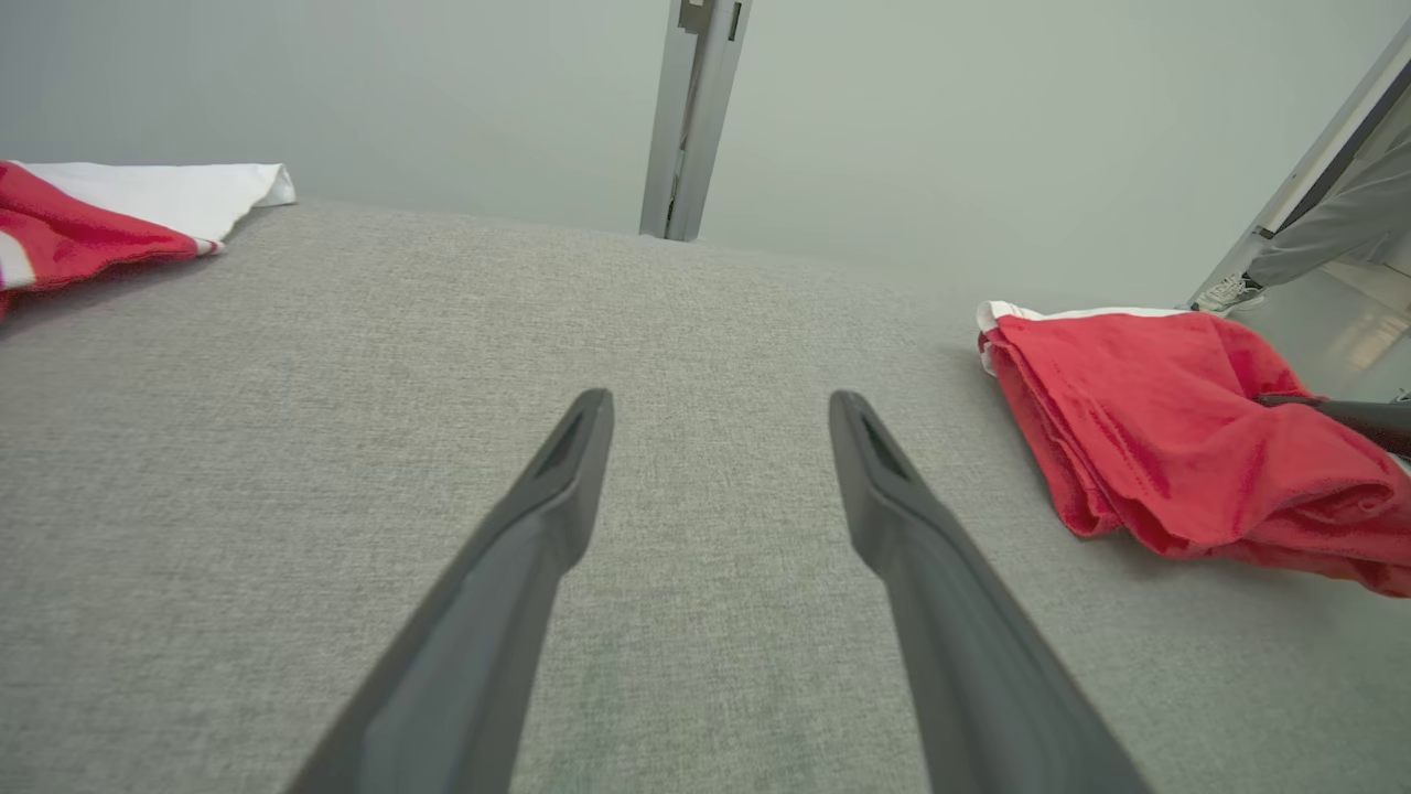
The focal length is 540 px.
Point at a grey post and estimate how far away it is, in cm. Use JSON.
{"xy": [695, 111], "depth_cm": 59.8}
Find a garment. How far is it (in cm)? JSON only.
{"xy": [1159, 419], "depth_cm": 23.1}
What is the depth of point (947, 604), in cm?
6.4
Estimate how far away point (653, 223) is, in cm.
67.0
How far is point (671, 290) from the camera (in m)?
0.307
